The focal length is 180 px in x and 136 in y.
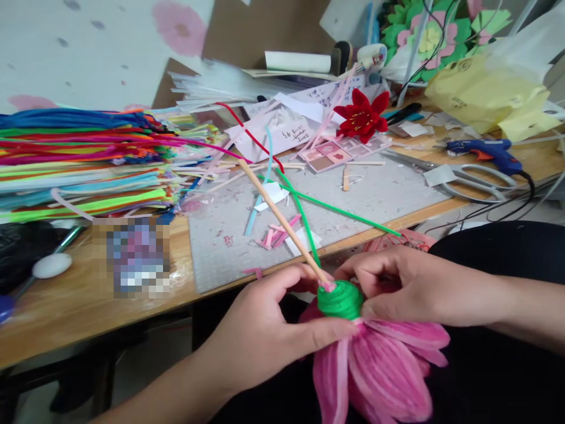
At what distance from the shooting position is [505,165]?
9.56 inches

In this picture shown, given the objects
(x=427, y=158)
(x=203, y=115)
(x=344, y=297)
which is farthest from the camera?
(x=203, y=115)

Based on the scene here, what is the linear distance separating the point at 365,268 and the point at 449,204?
240 mm

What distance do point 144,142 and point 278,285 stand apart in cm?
35.6

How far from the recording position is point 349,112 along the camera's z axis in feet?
1.209

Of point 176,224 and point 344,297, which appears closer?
point 344,297

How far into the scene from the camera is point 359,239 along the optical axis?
261 mm

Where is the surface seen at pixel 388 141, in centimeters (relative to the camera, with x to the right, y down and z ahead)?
(23.5, -21.0, 36.8)

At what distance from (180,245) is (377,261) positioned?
0.329 metres

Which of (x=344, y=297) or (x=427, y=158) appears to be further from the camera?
(x=427, y=158)

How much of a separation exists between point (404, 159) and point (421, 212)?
0.157 metres

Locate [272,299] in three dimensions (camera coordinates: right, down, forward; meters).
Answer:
(-0.006, 0.088, 0.145)

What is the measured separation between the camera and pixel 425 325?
0.375 ft

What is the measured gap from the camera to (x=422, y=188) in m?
0.277

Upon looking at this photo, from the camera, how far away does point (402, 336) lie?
0.111 meters

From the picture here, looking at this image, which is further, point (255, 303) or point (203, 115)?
point (203, 115)

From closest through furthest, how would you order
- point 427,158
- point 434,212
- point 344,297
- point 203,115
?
point 344,297 < point 434,212 < point 427,158 < point 203,115

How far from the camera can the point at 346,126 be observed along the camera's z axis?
1.293 feet

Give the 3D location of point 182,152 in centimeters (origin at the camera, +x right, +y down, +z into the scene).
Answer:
(-23.5, -19.2, 50.3)

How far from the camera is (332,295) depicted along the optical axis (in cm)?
14.1

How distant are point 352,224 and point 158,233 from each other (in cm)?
34.2

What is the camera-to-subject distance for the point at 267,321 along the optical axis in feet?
0.441

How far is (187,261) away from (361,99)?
50.7 cm
